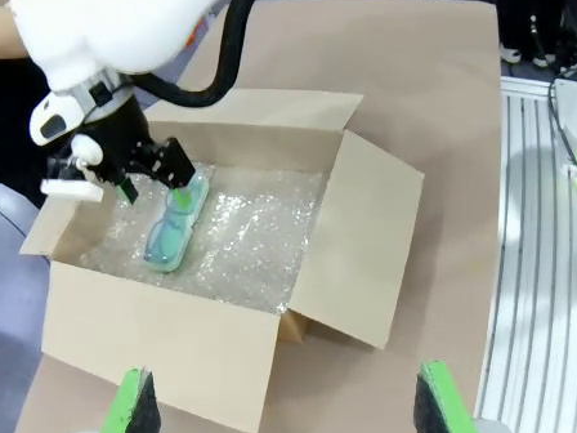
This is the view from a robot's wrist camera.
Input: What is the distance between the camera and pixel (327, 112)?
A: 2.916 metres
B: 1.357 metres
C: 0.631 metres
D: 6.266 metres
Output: C
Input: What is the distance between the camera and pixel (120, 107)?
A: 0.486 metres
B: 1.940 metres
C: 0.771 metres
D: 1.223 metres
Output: A
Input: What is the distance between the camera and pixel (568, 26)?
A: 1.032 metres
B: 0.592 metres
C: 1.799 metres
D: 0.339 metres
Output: C
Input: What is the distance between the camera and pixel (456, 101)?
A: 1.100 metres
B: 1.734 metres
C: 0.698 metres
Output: C
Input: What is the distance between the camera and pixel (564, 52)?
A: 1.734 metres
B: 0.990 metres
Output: A
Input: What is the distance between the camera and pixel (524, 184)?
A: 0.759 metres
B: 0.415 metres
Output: A
